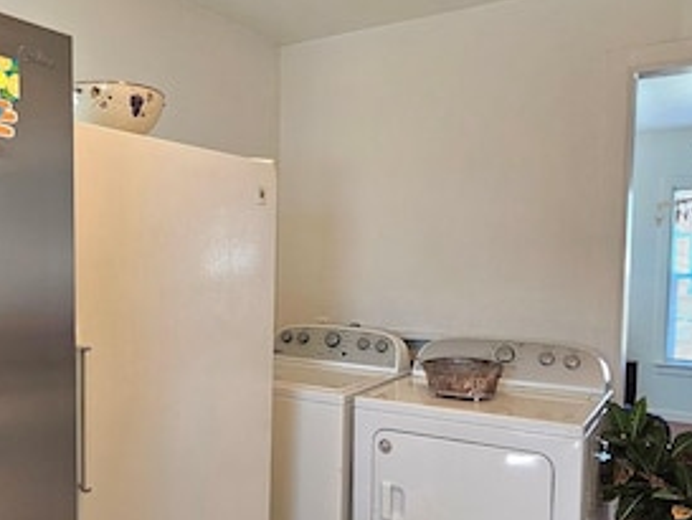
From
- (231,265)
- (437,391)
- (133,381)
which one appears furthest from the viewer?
(437,391)

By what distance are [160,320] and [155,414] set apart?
24 cm

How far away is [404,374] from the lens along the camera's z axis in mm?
2863

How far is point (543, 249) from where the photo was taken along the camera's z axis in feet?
9.36

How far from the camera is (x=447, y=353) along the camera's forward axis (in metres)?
2.87

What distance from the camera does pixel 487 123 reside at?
2968mm

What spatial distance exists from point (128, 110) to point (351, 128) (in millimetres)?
1592

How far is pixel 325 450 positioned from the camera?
7.90 ft

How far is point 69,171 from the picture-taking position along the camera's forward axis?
3.91 ft

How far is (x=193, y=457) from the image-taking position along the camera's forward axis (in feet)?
5.84

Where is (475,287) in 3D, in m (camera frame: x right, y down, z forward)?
(0.52, 0.14, 2.98)

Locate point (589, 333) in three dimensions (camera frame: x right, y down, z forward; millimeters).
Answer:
(912, 301, 2757)

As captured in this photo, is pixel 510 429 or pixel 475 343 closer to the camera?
pixel 510 429

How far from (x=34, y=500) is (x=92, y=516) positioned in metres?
0.37

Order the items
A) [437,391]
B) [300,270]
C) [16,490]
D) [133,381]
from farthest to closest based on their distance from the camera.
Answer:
1. [300,270]
2. [437,391]
3. [133,381]
4. [16,490]

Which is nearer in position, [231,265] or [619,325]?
[231,265]

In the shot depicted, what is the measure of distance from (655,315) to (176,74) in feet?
17.1

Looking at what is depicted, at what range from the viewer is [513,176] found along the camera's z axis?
292 centimetres

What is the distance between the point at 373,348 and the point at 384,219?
2.00 feet

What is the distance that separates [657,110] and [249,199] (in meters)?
4.32

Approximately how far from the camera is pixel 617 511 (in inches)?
97.0

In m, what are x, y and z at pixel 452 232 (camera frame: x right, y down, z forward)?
(0.43, -0.10, 3.04)

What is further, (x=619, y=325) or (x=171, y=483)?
(x=619, y=325)
